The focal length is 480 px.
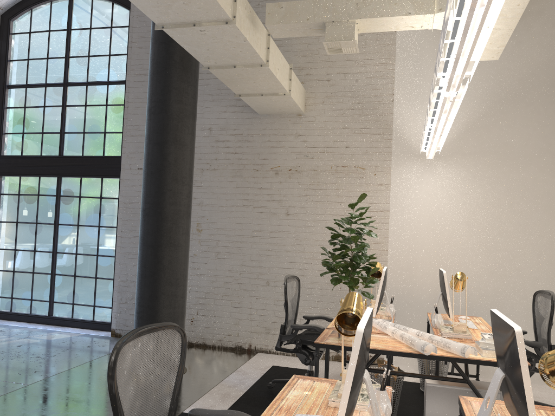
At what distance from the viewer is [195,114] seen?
5.12 metres

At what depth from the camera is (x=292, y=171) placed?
19.7 feet

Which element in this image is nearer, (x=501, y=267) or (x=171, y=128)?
(x=171, y=128)

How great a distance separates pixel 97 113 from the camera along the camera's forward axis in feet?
23.4

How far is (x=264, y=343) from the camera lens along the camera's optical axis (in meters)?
5.98

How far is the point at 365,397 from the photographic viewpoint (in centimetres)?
220

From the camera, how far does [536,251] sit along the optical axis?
17.3 feet

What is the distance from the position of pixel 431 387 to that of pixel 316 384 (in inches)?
54.0

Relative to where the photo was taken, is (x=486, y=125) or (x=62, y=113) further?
(x=62, y=113)

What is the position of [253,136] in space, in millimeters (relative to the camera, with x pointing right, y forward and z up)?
(-302, 6148, 1014)

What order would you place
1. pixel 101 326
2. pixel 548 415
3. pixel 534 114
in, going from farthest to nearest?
pixel 101 326 > pixel 534 114 > pixel 548 415

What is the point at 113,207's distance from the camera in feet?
22.9

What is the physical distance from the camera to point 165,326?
211 centimetres

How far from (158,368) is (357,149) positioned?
4.28m

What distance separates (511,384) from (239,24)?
2.98 meters

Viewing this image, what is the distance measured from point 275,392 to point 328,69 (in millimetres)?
3814

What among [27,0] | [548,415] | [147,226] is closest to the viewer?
[548,415]

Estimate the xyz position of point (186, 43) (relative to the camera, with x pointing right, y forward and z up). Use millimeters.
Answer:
(-739, 3911, 1399)

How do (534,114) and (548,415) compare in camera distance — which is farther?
(534,114)

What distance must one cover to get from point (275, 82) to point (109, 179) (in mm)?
3373

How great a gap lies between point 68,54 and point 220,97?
2.77 m

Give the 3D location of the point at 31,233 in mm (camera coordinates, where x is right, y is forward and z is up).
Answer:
(-3747, 7310, -270)

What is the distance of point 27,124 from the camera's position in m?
7.43
